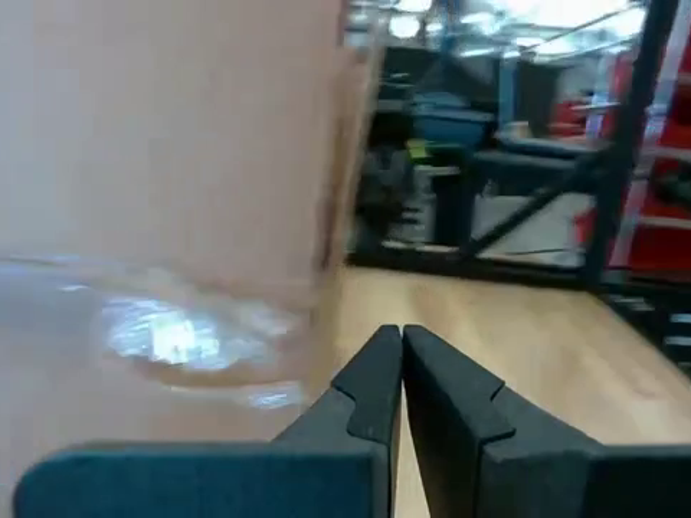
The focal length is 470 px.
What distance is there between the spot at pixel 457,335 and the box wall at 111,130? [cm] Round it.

Around 49 centimetres, point to point.

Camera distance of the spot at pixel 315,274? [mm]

About 218 millimetres from the camera.

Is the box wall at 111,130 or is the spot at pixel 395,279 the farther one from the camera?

That's the spot at pixel 395,279.

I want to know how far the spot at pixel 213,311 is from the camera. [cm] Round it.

22 centimetres.

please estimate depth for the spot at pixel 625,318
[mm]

Looks like 714 millimetres.

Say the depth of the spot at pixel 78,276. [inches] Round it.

Maybe 9 inches.

